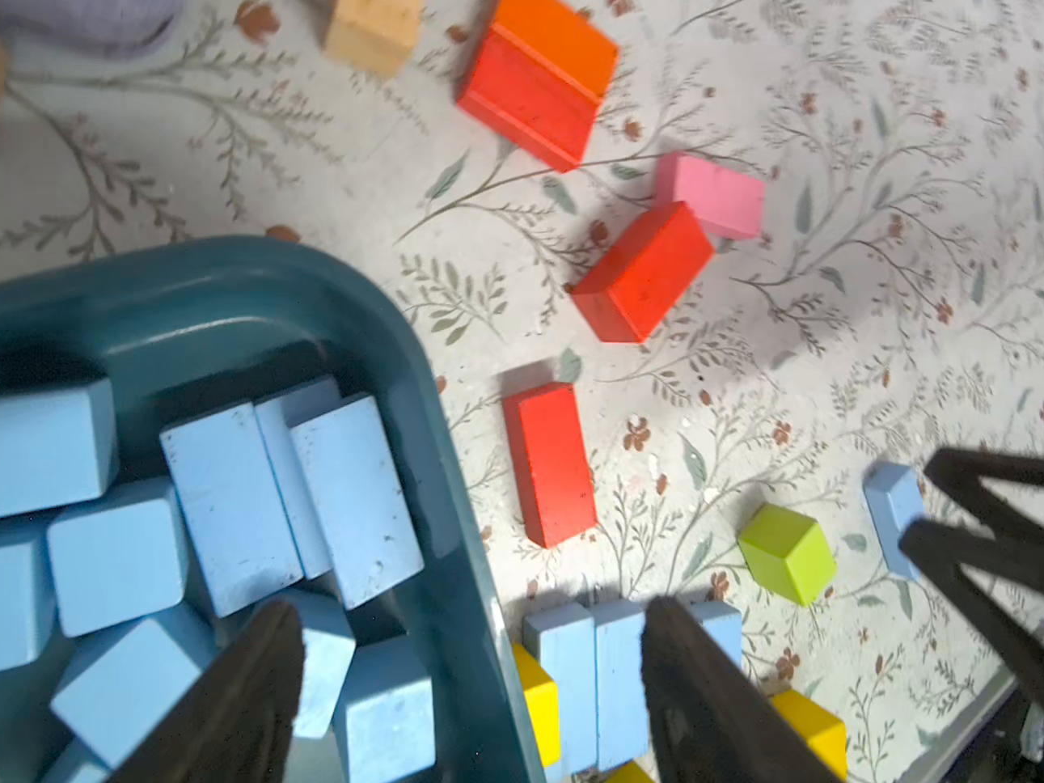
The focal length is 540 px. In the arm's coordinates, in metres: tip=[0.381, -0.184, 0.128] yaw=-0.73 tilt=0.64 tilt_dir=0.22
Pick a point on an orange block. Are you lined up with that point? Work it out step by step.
Orange block: pixel (643, 274)
Where the gripper would land, going straight down: (376, 493)
Error right in the image: about 0.112 m
Error up in the image: about 0.073 m
Image right, in the arm's axes = (cos(yaw), sin(yaw)) = (cos(-0.73), sin(-0.73)) = (0.745, -0.667)
Image up, in the arm's axes = (-sin(yaw), cos(yaw)) = (0.667, 0.745)
Move = error right * image right + error up * image up = 0.112 * (0.745, -0.667) + 0.073 * (0.667, 0.745) = (0.132, -0.020) m
Target = tip + move = (0.381, -0.184) + (0.132, -0.020) = (0.513, -0.204) m
Length of the move = sqrt(0.132^2 + (-0.020)^2) = 0.134 m
Lined up (within 0.02 m)? 0.134 >= 0.02, so no
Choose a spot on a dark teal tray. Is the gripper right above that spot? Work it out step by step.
Dark teal tray: pixel (211, 321)
Where the gripper would land, going straight down: (376, 493)
Error right in the image: about -0.051 m
Error up in the image: about 0.054 m
Image right, in the arm's axes = (cos(yaw), sin(yaw)) = (cos(-0.73), sin(-0.73)) = (0.745, -0.667)
Image up, in the arm's axes = (-sin(yaw), cos(yaw)) = (0.667, 0.745)
Move = error right * image right + error up * image up = -0.051 * (0.745, -0.667) + 0.054 * (0.667, 0.745) = (-0.002, 0.074) m
Target = tip + move = (0.381, -0.184) + (-0.002, 0.074) = (0.379, -0.110) m
Length of the move = sqrt((-0.002)^2 + 0.074^2) = 0.074 m
Lined up (within 0.02 m)? 0.074 >= 0.02, so no
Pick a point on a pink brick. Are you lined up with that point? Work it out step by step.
Pink brick: pixel (724, 193)
Where the gripper would land, going straight down: (376, 493)
Error right in the image: about 0.170 m
Error up in the image: about 0.113 m
Image right, in the arm's axes = (cos(yaw), sin(yaw)) = (cos(-0.73), sin(-0.73)) = (0.745, -0.667)
Image up, in the arm's axes = (-sin(yaw), cos(yaw)) = (0.667, 0.745)
Move = error right * image right + error up * image up = 0.170 * (0.745, -0.667) + 0.113 * (0.667, 0.745) = (0.202, -0.029) m
Target = tip + move = (0.381, -0.184) + (0.202, -0.029) = (0.583, -0.213) m
Length of the move = sqrt(0.202^2 + (-0.029)^2) = 0.204 m
Lined up (within 0.02 m)? 0.204 >= 0.02, so no
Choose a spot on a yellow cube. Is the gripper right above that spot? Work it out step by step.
Yellow cube: pixel (821, 730)
Where the gripper would land, going straight down: (376, 493)
Error right in the image: about 0.229 m
Error up in the image: about -0.137 m
Image right, in the arm's axes = (cos(yaw), sin(yaw)) = (cos(-0.73), sin(-0.73)) = (0.745, -0.667)
Image up, in the arm's axes = (-sin(yaw), cos(yaw)) = (0.667, 0.745)
Move = error right * image right + error up * image up = 0.229 * (0.745, -0.667) + (-0.137) * (0.667, 0.745) = (0.079, -0.255) m
Target = tip + move = (0.381, -0.184) + (0.079, -0.255) = (0.460, -0.439) m
Length of the move = sqrt(0.079^2 + (-0.255)^2) = 0.267 m
Lined up (within 0.02 m)? 0.267 >= 0.02, so no
